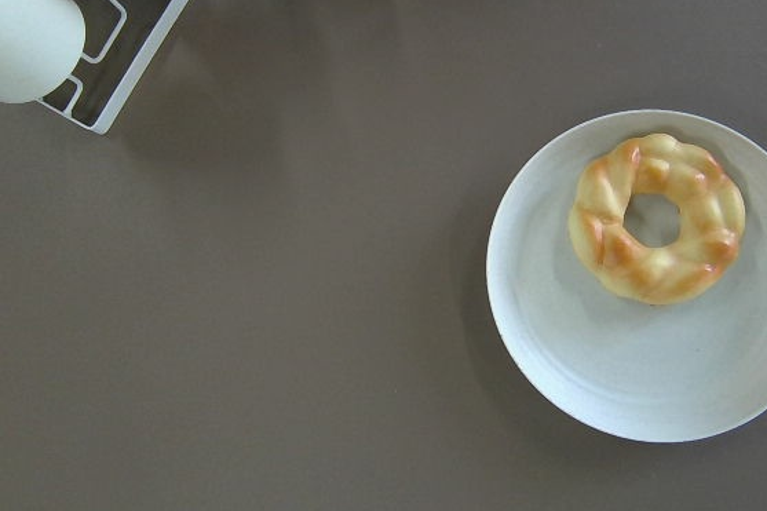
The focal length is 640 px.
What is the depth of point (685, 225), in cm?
39.1
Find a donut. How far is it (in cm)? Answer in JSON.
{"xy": [650, 164], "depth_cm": 39.1}
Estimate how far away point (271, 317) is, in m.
0.422
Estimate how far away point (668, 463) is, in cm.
38.6
